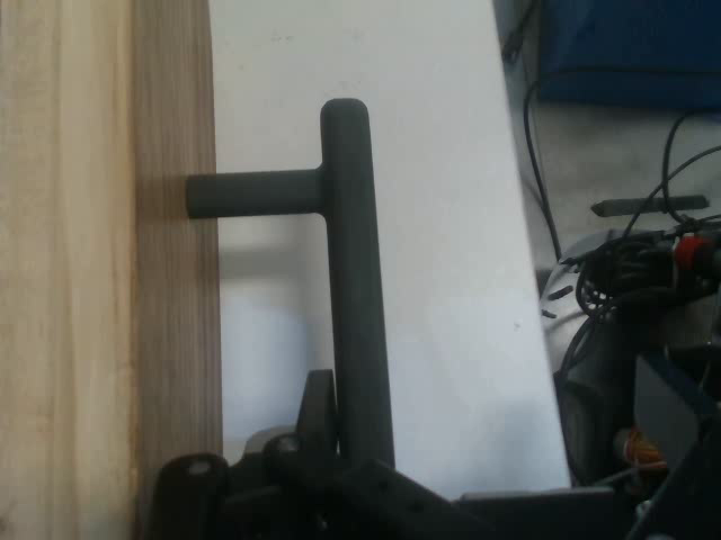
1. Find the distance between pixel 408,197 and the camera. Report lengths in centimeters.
around 27.4 centimeters
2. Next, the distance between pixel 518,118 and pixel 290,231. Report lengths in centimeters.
around 65.9 centimeters
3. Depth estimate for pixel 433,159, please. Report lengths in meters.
around 0.278 meters
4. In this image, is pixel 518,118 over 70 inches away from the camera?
no
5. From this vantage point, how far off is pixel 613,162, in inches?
around 33.6 inches
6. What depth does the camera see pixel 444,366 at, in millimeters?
around 261 millimeters
